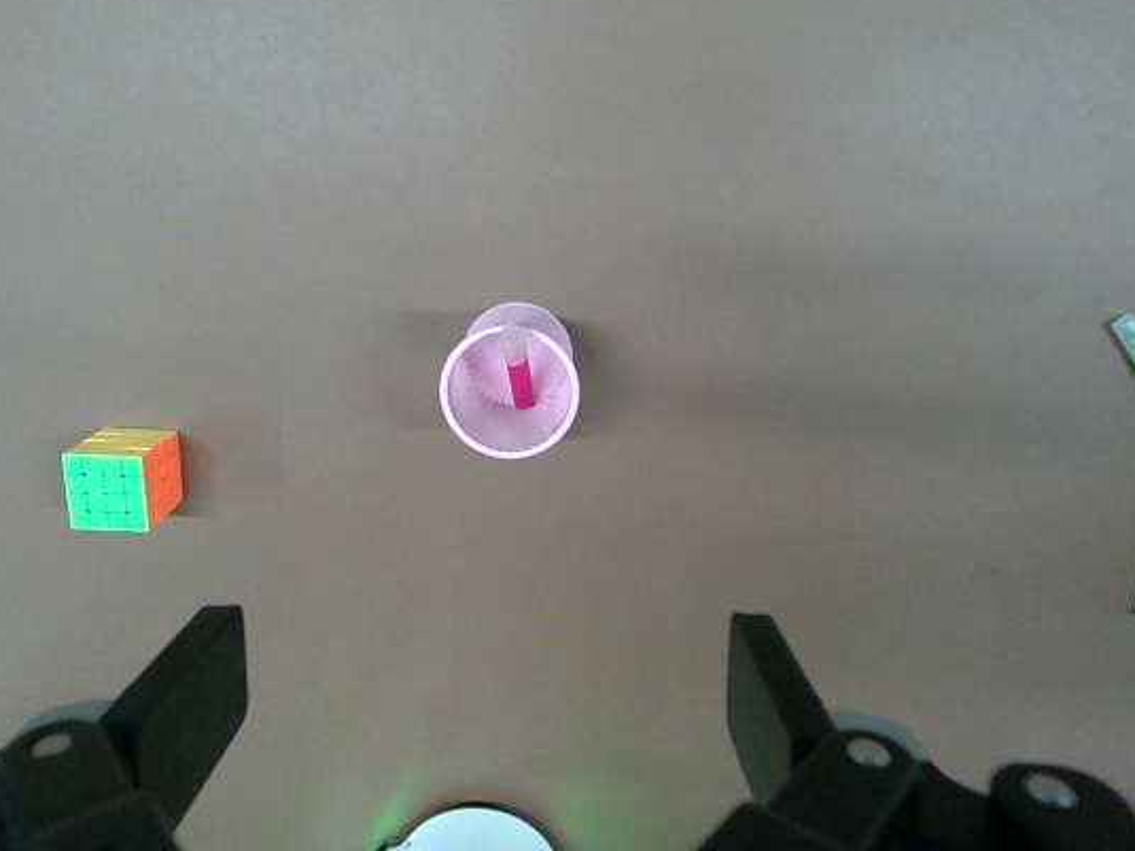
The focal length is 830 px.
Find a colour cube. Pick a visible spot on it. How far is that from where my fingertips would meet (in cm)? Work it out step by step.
Where the fingertips would meet: pixel (486, 661), depth ≈ 16.4 cm
Colour cube: pixel (124, 474), depth ≈ 59.3 cm
Forward = object depth - fingertip depth = 59.3 - 16.4 = 42.9 cm
Right of the fingertips ≈ -29.0 cm
Down from the fingertips ≈ 2.7 cm
Distance = √(forward² + right² + down²) = √(42.9² + (-29.0)² + 2.7²) = 51.9 cm
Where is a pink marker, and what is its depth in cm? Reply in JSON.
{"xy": [516, 336], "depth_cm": 52.7}
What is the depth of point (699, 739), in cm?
70.2
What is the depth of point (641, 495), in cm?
65.1
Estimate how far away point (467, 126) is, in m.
0.590
